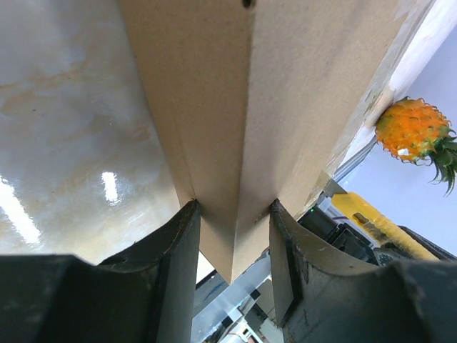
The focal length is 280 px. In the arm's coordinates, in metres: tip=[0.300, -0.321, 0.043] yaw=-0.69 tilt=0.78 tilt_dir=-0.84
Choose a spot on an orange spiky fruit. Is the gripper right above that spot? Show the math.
Orange spiky fruit: at (413, 130)
Spot straight below the gripper: (233, 207)
Error right in the image ~ 0.382 m
Error up in the image ~ -0.211 m (measured parallel to the ground, though from here the point appears above the landing spot)
Image right, in the arm's axes = (cos(yaw), sin(yaw)) = (cos(-0.69), sin(-0.69)) = (0.771, -0.637)
Image up, in the arm's axes = (-sin(yaw), cos(yaw)) = (0.637, 0.771)
Move = error right * image right + error up * image up = 0.382 * (0.771, -0.637) + (-0.211) * (0.637, 0.771) = (0.160, -0.406) m
New position = tip + move = (0.300, -0.321) + (0.160, -0.406) = (0.460, -0.727) m
Distance to move = sqrt(0.160**2 + (-0.406)**2) = 0.436 m
Lined up (within 0.02 m)? 0.436 >= 0.02, so no
